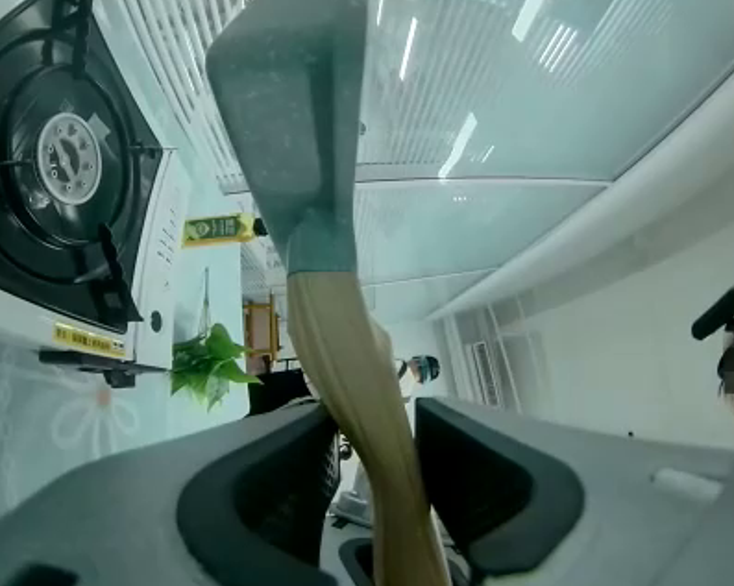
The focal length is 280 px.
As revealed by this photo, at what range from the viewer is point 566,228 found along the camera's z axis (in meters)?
1.346

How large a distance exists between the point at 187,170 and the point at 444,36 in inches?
23.15

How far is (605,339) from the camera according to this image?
2019 millimetres

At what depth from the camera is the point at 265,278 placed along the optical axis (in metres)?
1.422

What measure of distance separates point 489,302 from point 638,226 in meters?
2.040

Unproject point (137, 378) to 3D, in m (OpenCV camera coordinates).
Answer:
(-0.291, 0.113, 0.299)

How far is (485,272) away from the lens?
82.05 inches

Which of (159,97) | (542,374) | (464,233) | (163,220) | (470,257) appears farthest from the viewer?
(542,374)

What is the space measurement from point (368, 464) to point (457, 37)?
659 mm

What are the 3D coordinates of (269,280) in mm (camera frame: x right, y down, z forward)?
(-522, -64, 1452)

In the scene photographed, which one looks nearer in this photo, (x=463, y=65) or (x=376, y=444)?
(x=376, y=444)

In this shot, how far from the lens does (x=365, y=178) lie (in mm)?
779

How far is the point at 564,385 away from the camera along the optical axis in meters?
2.552

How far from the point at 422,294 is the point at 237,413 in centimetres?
202.1

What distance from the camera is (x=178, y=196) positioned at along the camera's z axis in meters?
0.295

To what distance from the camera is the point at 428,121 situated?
60.3 cm

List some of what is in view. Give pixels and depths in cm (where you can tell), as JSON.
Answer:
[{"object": "burner", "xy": [45, 167]}, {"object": "wooden handle", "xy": [367, 446], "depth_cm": 9.2}]

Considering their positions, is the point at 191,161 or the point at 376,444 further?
the point at 191,161
